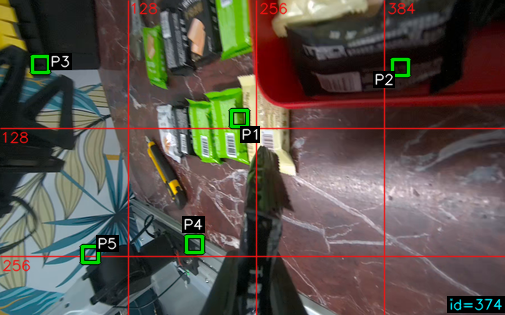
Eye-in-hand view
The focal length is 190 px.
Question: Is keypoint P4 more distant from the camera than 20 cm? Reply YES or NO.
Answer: YES

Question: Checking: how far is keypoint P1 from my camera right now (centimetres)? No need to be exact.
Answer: 20

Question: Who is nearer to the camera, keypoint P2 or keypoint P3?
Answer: keypoint P2

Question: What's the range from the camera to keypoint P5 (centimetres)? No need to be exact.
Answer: 60

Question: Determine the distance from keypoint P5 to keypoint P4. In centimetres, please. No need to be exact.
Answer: 45

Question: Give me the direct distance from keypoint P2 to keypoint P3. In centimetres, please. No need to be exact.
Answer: 63

